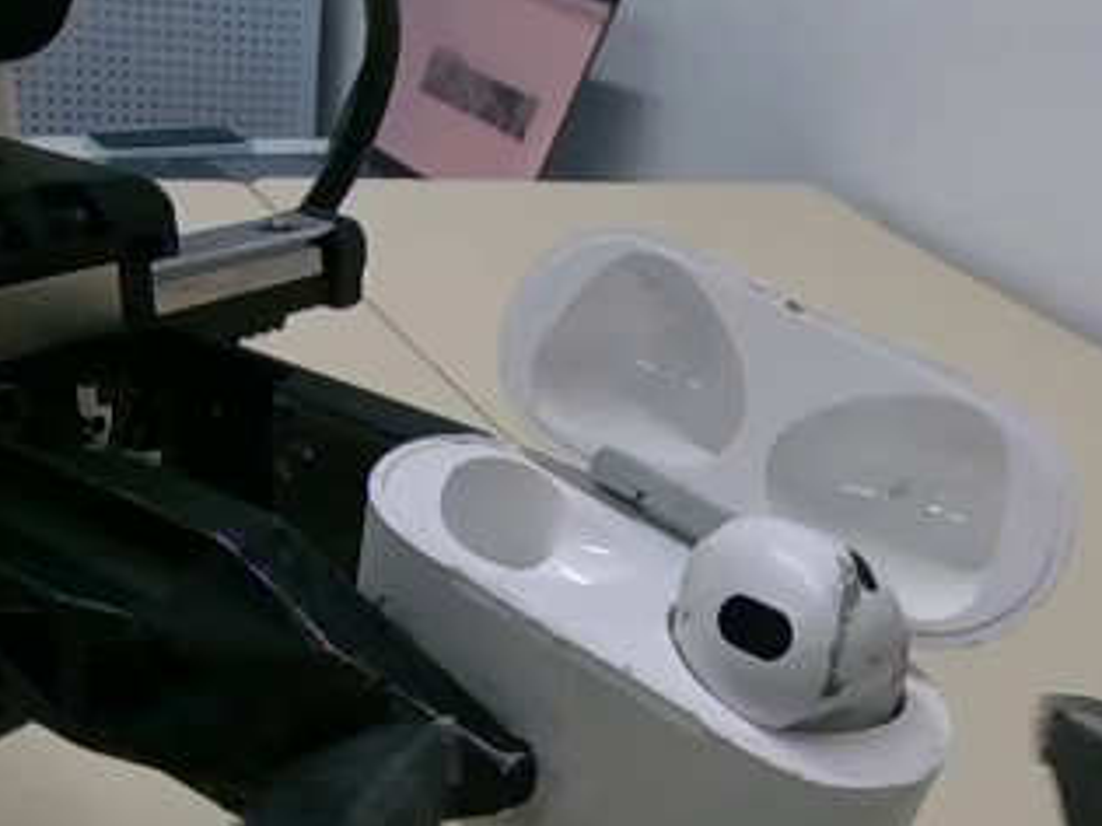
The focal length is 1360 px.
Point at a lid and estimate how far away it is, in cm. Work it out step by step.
Position in the image: (648, 351)
Edge pixels: (526, 286), (1059, 574)
Size in the image = sqrt((1059 - 526)^2 + (574 - 286)^2) = 606 px
Real size: about 5.6 cm
Depth = focal length * real size / size in the image = 1360 * 5.6 / 606 = 12.6 cm
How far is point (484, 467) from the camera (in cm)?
11.3
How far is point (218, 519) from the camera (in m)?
0.11
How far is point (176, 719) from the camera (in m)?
0.11
